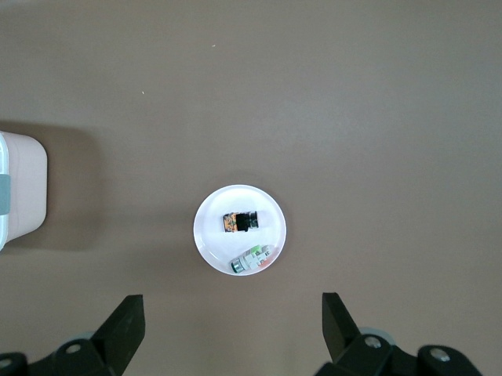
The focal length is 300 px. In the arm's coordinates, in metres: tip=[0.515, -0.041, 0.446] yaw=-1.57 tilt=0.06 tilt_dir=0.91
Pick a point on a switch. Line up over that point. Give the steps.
Switch: pixel (241, 222)
Spot straight below the gripper: (256, 201)
Error right in the image ≈ -0.029 m
Error up in the image ≈ -0.038 m
Image right, in the arm's axes = (cos(yaw), sin(yaw)) = (cos(-1.57), sin(-1.57)) = (0.001, -1.000)
Image up, in the arm's axes = (-sin(yaw), cos(yaw)) = (1.000, 0.001)
Move = error right × image right + error up × image up = -0.029 × (0.001, -1.000) + (-0.038) × (1.000, 0.001) = (-0.038, 0.029) m
New position = tip + move = (0.515, -0.041) + (-0.038, 0.029) = (0.477, -0.012) m
Length of the move = √((-0.038)² + 0.029²) = 0.048 m
Already lined up (within 0.02 m)? 0.048 ≥ 0.02, so no
